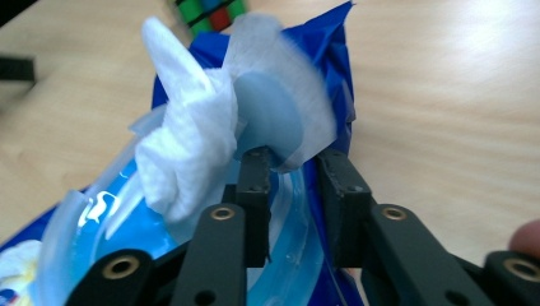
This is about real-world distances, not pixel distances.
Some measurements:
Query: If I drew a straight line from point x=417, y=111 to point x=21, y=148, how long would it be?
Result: 28.1 cm
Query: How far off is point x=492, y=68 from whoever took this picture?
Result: 15.2 cm
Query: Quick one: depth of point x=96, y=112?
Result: 21.6 cm
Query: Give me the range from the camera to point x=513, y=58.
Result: 15.2 cm
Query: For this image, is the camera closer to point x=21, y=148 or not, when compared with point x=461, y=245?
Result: No
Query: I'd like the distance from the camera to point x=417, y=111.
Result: 14.7 cm
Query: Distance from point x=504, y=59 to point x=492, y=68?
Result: 1.0 cm
